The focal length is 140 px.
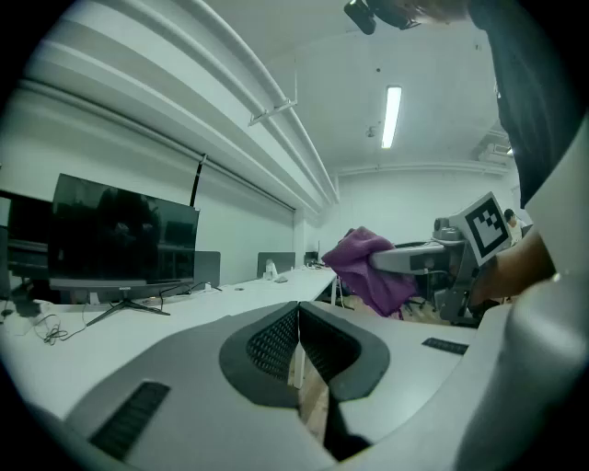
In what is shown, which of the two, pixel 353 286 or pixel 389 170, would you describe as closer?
pixel 353 286

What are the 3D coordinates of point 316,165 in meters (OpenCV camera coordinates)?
(0.240, -0.816, 1.520)

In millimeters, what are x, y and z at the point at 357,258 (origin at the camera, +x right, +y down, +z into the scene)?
(87, 33, 185)

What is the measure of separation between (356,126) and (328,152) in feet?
2.58

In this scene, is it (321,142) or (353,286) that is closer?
(353,286)

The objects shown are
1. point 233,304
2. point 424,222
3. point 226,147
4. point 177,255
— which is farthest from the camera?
point 424,222

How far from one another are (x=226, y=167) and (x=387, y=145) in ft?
7.95

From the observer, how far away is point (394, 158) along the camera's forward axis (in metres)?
2.33

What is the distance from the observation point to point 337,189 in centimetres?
277.9

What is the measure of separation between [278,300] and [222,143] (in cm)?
121.3

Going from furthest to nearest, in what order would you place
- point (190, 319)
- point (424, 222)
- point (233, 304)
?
point (424, 222) → point (233, 304) → point (190, 319)

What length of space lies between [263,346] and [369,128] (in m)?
2.77

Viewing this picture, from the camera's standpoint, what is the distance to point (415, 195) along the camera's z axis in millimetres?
2260

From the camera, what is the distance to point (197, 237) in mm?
960

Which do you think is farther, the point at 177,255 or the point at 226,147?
the point at 226,147

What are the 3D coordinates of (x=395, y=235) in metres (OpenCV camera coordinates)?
(1.934, 0.028, 2.363)

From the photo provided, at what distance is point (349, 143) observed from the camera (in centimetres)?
220.3

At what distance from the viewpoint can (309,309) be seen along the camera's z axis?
9.3 centimetres

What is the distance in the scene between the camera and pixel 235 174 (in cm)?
127.6

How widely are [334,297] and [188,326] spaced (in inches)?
75.90

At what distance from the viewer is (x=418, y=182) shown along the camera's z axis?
88.53 inches

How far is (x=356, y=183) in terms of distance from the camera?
2.85 metres

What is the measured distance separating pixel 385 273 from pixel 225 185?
1395 millimetres
